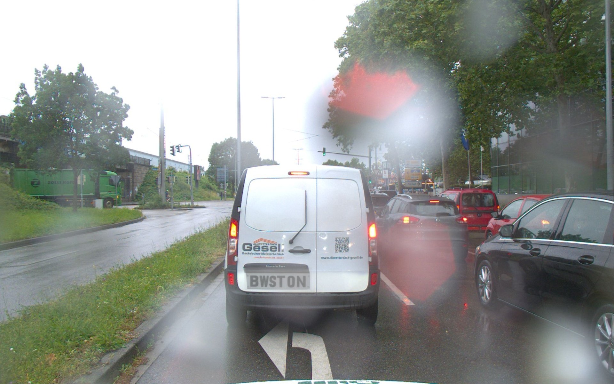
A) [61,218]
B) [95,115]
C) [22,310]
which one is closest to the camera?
[22,310]

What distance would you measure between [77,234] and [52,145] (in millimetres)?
12974

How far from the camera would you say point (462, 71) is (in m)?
17.4

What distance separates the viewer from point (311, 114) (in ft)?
17.8

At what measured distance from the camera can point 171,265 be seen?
8.07m

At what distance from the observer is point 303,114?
5.45m

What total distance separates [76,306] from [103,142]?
27.0 m

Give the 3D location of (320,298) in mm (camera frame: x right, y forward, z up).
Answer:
(88, 5393, -1086)

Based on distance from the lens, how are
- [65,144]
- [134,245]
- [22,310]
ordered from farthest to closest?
1. [65,144]
2. [134,245]
3. [22,310]

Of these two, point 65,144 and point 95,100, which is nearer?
point 95,100

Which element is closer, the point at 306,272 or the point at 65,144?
the point at 306,272

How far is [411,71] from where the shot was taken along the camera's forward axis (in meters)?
17.1

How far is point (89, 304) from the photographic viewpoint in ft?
19.4

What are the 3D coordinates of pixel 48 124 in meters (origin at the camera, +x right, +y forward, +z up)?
(-16.28, 31.87, 3.82)

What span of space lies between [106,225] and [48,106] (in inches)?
356

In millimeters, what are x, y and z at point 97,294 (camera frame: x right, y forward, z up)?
(-2722, 6541, -1269)

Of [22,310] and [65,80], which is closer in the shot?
[22,310]

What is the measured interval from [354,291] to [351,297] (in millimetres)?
71

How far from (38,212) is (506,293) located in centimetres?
2945

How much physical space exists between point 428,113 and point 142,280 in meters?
28.6

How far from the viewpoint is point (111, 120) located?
30879 millimetres

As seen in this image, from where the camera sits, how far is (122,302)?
603cm

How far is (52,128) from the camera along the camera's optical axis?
31.7m
